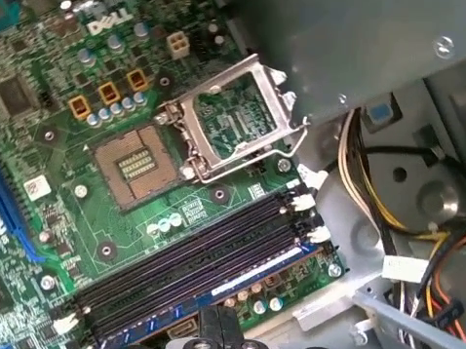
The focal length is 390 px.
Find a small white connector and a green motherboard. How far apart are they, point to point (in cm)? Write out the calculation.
Small white connector: at (177, 43), depth ~ 21.7 cm
Green motherboard: at (87, 161), depth ~ 22.6 cm
Difference across the image ~ 8.5 cm
Depth difference = 22.6 - 21.7 = 0.9 cm
Straight-line distance = sqrt(difference across the image**2 + depth difference**2) = sqrt(8.5**2 + 0.9**2) = 8.5 cm
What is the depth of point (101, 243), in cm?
22.6
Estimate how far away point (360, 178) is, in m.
0.239
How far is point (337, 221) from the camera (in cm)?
24.8
